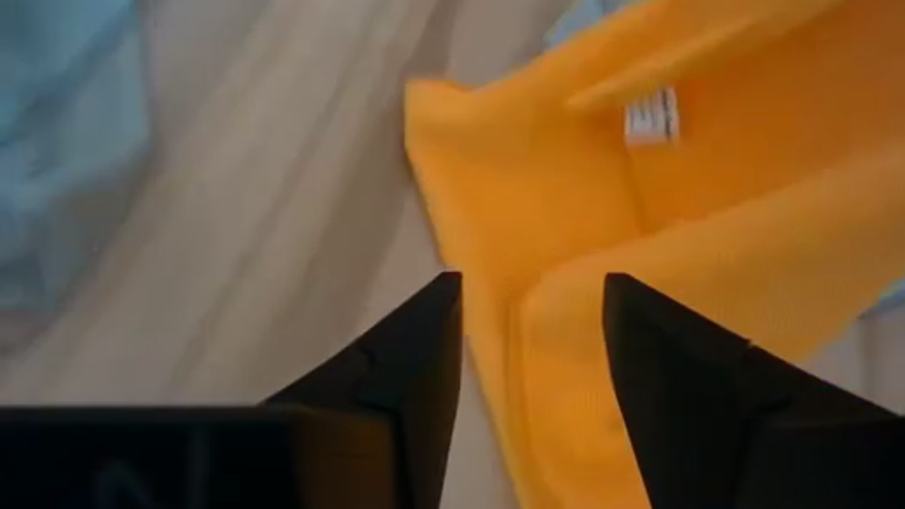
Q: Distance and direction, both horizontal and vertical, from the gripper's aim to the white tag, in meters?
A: I'd say 0.058 m to the right and 0.010 m up.
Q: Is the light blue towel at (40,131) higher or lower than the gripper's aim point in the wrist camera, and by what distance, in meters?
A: Target offset 0.012 m up.
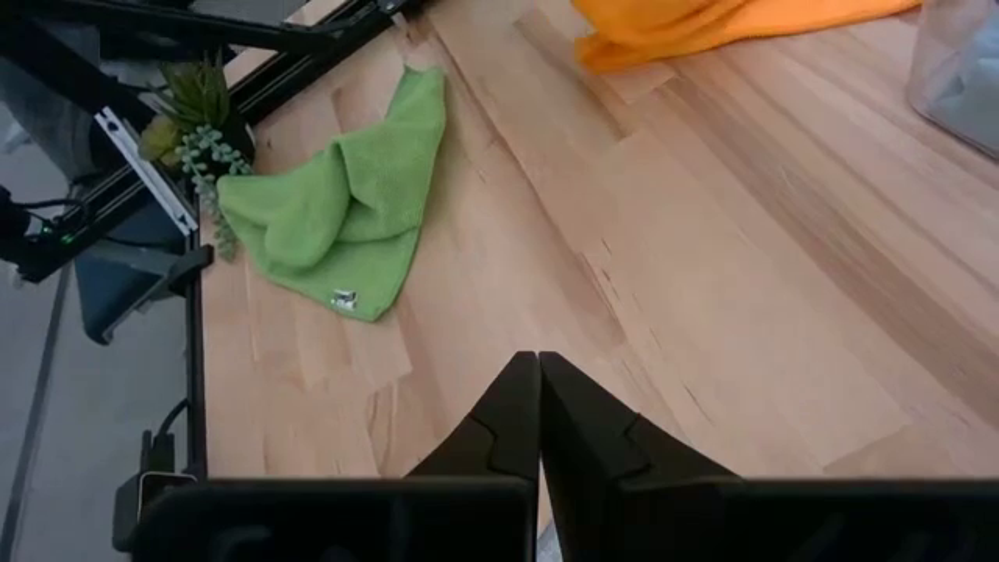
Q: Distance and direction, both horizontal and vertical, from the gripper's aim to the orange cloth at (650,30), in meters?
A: I'd say 0.105 m to the right and 0.101 m up.
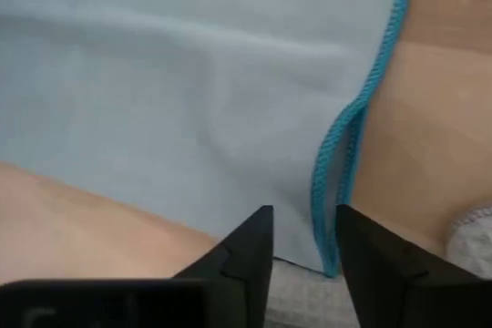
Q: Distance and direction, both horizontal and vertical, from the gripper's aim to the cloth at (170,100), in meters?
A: I'd say 0.071 m to the left and 0.032 m up.
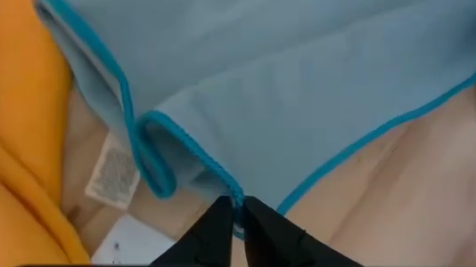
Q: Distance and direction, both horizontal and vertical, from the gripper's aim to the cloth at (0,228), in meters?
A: I'd say 0.105 m to the left and 0.014 m down.
